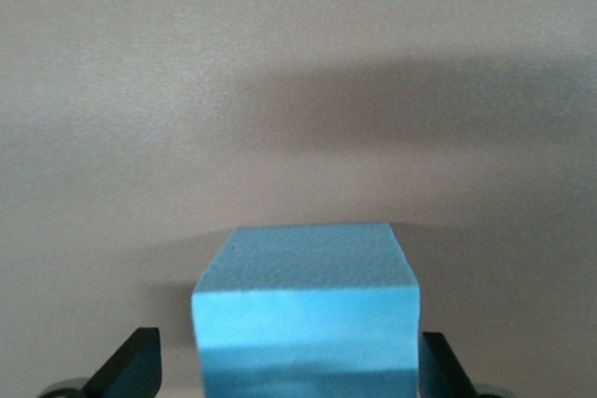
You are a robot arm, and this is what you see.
**Question:** Side offset from my fingertips to the blue block seen at (306, 351)?
**Answer:** Right 0.3 inches

**Question:** In the gripper's own coordinates, how far up or down is the blue block seen at (306, 351) from its approach axis?
**Answer:** Up 1.0 inches

